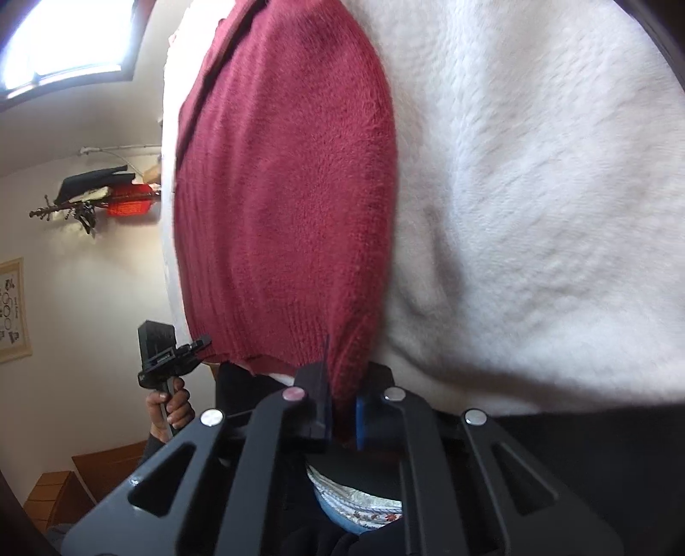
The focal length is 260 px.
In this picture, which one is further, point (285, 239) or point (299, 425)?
point (285, 239)

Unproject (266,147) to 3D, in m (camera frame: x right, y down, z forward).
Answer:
(-0.062, -0.106, 0.184)

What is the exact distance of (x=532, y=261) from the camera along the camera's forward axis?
8.2 centimetres

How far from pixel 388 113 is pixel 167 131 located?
113.9 centimetres

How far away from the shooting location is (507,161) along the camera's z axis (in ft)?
0.244

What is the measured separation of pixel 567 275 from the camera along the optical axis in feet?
0.238

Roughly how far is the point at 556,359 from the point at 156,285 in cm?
251.3

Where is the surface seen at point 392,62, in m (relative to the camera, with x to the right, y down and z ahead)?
(0.024, -0.107, 0.093)

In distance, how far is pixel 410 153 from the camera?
0.101 m

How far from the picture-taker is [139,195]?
161.6cm

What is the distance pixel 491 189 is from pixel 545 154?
2.7cm

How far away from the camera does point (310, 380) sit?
0.093 m

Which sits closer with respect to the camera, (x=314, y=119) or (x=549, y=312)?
(x=549, y=312)

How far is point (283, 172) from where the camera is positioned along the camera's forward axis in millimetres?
172

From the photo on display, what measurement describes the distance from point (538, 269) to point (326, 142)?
0.131 meters

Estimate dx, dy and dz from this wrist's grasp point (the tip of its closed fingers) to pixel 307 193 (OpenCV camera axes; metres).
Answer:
(-0.024, -0.091, 0.028)

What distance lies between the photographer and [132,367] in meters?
1.633

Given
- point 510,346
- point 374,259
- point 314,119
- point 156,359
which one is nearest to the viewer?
point 510,346

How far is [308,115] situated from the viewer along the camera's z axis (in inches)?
5.81

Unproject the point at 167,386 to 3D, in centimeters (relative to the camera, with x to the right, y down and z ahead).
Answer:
(-32.0, 19.3, 36.5)

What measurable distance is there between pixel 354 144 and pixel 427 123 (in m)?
0.046

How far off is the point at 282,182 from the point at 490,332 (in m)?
0.160

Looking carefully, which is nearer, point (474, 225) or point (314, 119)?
point (474, 225)

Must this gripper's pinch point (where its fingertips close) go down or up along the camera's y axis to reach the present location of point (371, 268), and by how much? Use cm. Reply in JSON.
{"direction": "up", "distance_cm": 4.2}

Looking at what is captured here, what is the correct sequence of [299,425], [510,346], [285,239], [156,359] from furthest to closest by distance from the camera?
[156,359] > [285,239] > [510,346] > [299,425]

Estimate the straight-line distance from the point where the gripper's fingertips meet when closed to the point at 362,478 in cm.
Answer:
22.4

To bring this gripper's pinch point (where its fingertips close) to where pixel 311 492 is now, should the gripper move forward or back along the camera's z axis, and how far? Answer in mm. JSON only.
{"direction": "forward", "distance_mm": 149}
